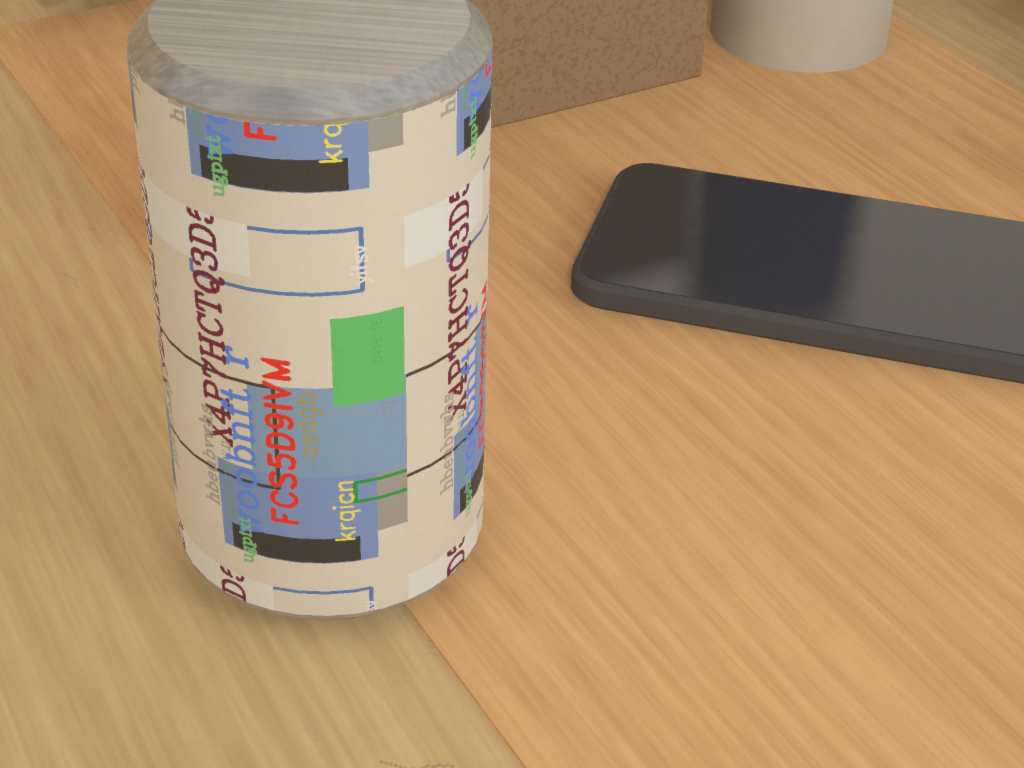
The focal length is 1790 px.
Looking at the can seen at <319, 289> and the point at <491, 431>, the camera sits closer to the can seen at <319, 289>.
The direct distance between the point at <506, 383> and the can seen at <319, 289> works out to 12.7 centimeters.
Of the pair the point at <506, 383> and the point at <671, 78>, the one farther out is the point at <671, 78>.
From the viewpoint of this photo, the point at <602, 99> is 56.4 centimeters away.
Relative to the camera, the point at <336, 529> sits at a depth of 35.3 centimeters.
